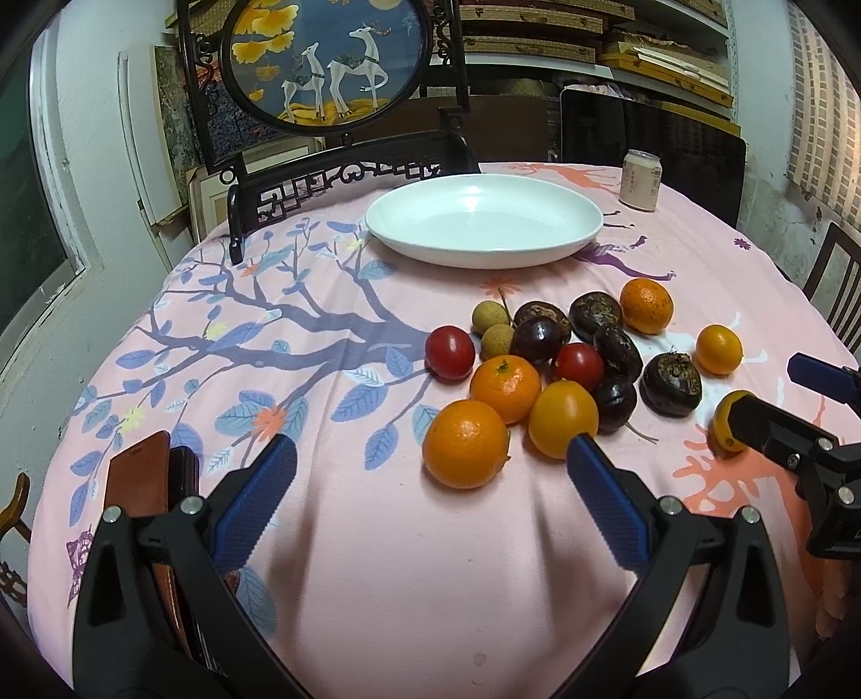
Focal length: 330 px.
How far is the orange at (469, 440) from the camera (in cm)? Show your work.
Real span ≈ 3.9 cm
Endpoints: (437, 479), (495, 410)
Apparent span = √((495 - 437)² + (479 - 410)²) = 90 px
Distance from the camera = focal length × real span / apparent span = 330 × 3.9 / 90 = 14.3 cm
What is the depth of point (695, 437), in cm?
14.6
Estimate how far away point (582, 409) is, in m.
0.141
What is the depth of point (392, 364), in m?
0.210
